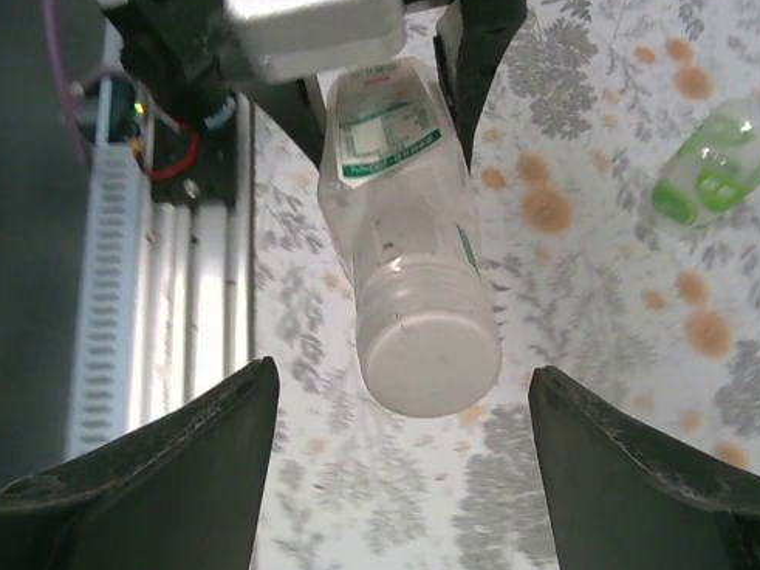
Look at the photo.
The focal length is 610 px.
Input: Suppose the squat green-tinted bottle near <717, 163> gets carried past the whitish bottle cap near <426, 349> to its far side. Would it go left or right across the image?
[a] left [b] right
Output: [a]
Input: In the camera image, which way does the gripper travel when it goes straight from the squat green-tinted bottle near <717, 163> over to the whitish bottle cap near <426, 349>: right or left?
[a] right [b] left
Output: [b]
